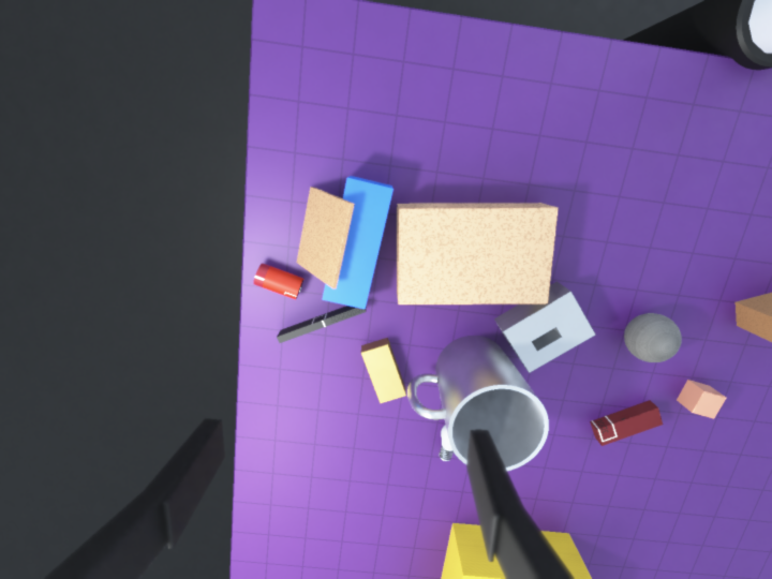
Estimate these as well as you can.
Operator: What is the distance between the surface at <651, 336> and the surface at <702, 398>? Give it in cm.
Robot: 13
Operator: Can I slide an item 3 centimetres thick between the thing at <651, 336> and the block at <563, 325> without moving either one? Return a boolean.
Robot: true
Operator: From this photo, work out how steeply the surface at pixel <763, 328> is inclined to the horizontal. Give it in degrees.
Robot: 90
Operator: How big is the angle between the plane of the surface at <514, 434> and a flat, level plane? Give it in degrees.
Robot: 88
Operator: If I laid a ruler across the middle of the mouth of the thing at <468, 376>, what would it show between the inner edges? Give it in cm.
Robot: 9
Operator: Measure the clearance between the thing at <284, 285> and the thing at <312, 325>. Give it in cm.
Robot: 3
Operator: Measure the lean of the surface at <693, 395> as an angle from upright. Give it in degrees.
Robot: 0
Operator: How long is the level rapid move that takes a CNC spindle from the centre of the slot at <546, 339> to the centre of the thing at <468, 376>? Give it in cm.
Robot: 9
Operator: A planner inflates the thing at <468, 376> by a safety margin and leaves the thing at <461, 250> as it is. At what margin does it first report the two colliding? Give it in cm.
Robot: 5
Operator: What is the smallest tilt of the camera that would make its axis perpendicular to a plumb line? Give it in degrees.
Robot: 73
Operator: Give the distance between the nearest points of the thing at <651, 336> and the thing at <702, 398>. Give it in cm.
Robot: 7
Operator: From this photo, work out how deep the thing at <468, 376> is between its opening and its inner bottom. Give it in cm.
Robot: 12
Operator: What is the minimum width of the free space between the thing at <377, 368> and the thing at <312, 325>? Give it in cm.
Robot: 5
